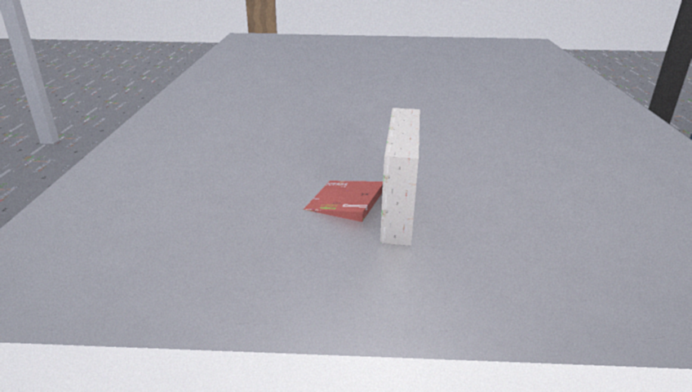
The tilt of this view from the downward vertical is 61 degrees.
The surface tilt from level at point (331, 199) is 10 degrees.
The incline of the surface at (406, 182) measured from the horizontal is 90 degrees.
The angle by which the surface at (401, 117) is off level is 0 degrees.
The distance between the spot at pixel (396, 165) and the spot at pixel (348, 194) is 17.4 cm.
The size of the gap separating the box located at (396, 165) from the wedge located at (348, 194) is 0.5 cm.
